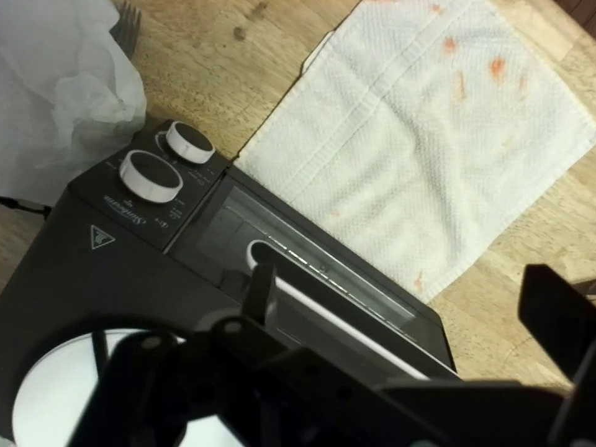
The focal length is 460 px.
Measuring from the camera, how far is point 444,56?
1.430ft

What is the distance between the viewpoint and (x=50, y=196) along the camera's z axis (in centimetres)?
47.0

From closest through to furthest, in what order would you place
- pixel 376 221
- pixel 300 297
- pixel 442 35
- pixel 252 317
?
pixel 252 317 < pixel 300 297 < pixel 442 35 < pixel 376 221

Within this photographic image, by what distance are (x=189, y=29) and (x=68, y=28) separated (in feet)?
0.339

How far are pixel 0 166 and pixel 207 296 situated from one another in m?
0.274

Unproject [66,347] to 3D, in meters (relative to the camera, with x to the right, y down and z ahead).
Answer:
(-0.145, 0.078, 0.291)

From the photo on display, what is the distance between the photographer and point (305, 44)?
0.441 meters

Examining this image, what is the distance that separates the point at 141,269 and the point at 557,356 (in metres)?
0.240

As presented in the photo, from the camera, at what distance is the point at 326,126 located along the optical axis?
18.19 inches

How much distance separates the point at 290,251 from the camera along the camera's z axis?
0.400m

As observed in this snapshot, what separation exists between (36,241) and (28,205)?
235 millimetres

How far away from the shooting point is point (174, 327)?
30.8 centimetres

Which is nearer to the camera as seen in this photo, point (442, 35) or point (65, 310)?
point (65, 310)

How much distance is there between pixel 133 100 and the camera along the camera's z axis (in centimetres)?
42.6

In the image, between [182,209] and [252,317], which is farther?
[182,209]

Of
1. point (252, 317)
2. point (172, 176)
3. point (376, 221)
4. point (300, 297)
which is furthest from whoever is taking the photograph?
point (376, 221)

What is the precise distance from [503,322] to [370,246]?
0.628 ft

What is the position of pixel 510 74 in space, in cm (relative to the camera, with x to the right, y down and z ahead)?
(20.9, -14.6, 44.1)

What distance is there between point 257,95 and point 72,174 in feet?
0.657

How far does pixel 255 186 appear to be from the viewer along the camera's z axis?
0.450m

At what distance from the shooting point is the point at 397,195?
0.484m

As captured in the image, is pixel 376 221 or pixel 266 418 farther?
pixel 376 221

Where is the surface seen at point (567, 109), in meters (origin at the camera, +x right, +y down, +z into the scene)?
(0.272, -0.115, 0.452)
